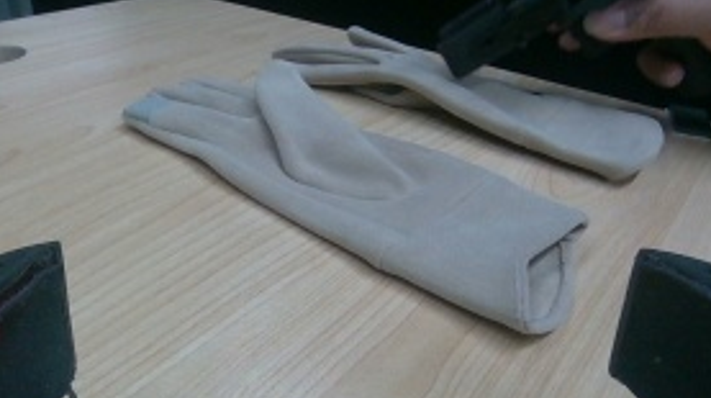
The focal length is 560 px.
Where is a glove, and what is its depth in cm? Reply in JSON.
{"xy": [604, 139], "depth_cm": 30.4}
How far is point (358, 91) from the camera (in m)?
0.37
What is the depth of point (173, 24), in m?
0.50
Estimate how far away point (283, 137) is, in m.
0.28
